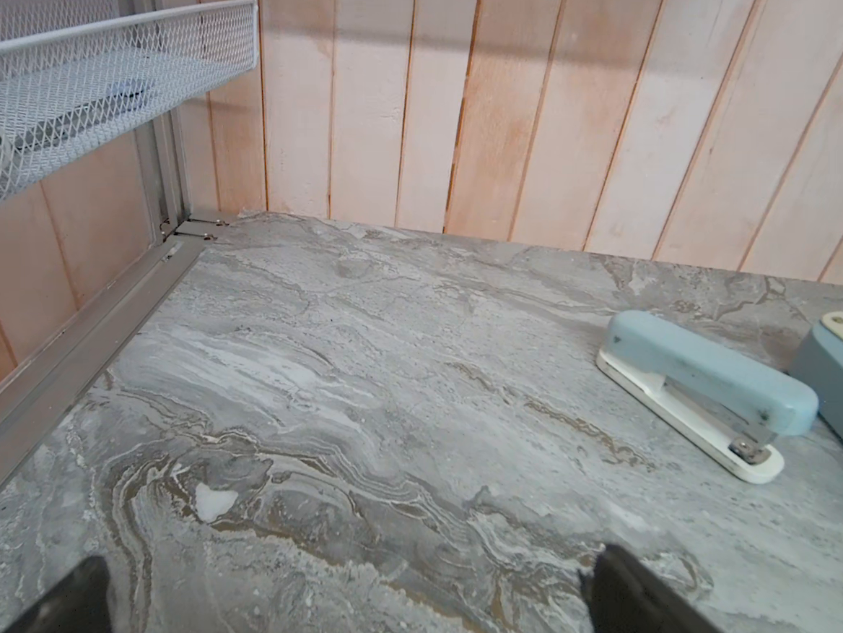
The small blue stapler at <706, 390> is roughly 0.051 m across.
